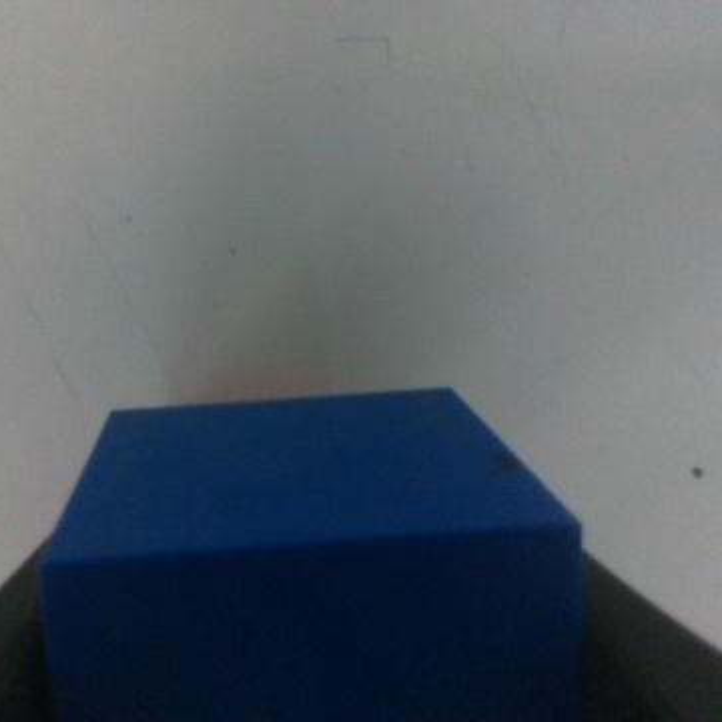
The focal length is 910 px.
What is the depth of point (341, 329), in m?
0.253
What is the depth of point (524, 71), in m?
0.254
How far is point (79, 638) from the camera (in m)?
0.107
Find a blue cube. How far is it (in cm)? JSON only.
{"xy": [307, 552], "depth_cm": 11.7}
